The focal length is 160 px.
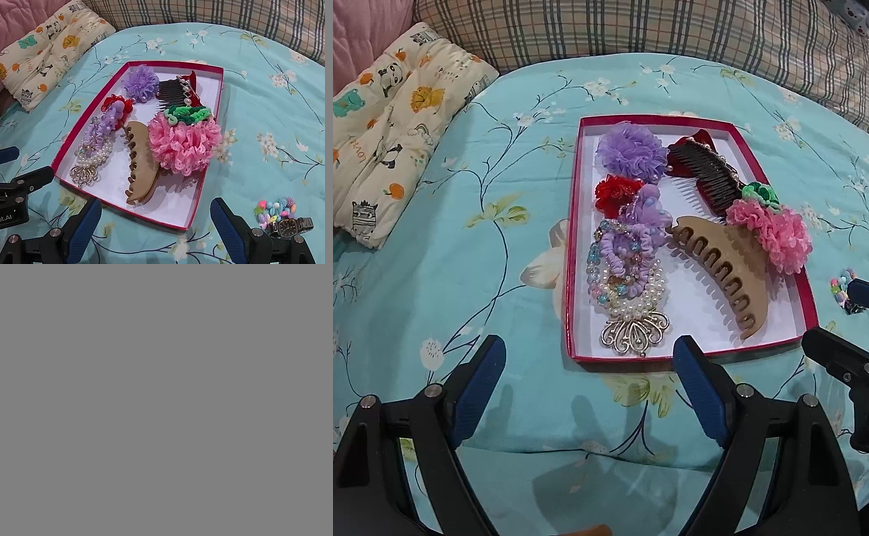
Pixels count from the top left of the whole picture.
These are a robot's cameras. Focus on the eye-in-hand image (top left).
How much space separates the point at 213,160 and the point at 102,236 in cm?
16.9

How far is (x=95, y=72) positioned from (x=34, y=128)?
0.21m

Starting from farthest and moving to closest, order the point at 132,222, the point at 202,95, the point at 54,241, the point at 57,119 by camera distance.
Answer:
1. the point at 57,119
2. the point at 202,95
3. the point at 132,222
4. the point at 54,241

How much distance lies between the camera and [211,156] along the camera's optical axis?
6.82 inches

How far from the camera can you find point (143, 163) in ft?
0.61

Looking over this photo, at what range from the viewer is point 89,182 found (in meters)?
0.21

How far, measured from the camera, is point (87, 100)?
32.7 cm

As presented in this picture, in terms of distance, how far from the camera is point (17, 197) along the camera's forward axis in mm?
77

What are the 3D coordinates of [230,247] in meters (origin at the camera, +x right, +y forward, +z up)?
(0.040, 0.069, -0.063)

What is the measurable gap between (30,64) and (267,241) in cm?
60.5

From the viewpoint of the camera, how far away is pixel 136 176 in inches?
6.97

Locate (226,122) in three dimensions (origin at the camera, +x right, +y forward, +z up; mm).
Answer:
(99, 239, 16)

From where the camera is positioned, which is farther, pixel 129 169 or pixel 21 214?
pixel 129 169

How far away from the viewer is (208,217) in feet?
0.53

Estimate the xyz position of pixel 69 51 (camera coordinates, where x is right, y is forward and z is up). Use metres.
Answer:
(-0.310, 0.447, 0.292)

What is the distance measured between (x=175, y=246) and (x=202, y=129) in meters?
0.13

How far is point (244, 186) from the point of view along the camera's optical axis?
18.0cm

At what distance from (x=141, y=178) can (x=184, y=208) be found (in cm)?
6.0

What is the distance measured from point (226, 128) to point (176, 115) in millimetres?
100

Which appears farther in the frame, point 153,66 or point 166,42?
point 166,42

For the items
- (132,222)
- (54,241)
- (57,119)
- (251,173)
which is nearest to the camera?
(54,241)

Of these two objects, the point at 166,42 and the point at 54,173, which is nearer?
the point at 54,173

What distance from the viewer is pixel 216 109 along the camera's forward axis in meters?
0.26
